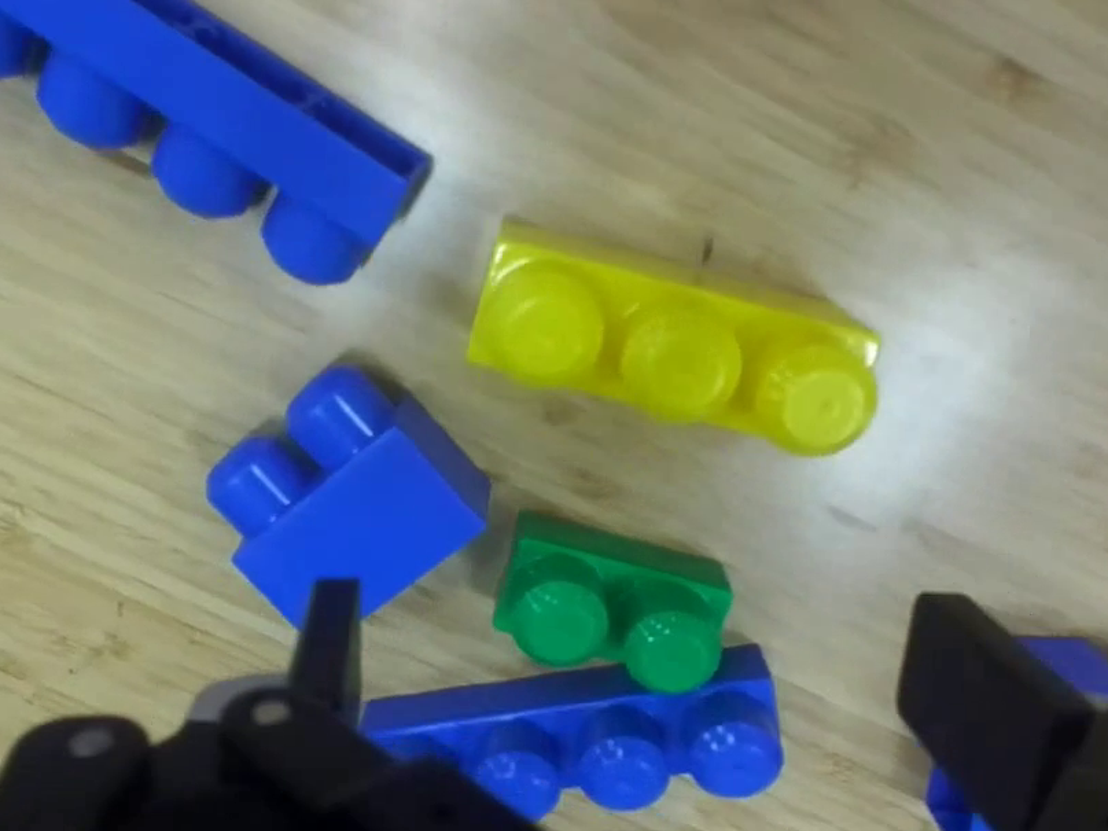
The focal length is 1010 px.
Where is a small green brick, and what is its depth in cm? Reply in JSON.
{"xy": [614, 599], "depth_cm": 28.5}
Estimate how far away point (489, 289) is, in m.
0.238
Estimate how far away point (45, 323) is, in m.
0.289
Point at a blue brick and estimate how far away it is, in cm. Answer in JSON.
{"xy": [564, 730], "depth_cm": 29.8}
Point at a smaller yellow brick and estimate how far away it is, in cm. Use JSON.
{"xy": [742, 359], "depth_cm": 23.9}
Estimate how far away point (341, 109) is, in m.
0.257
